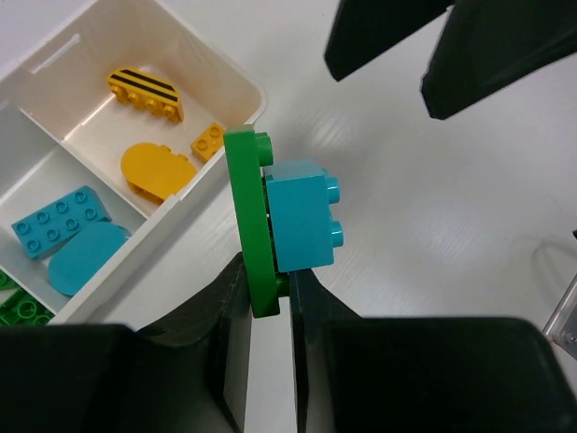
how far away is the spot at (451,34) from the spot at (361,269)
(Unit: inches)
Answer: Around 10.9 inches.
I want the depth gap: how far behind the spot at (555,51) is the spot at (429,34) (inches)?
Answer: Around 12.1 inches.
When you look at this picture and think about how far things are from the camera, which would you say is nearer, the spot at (361,269) or the spot at (451,34)?
Answer: The spot at (451,34).
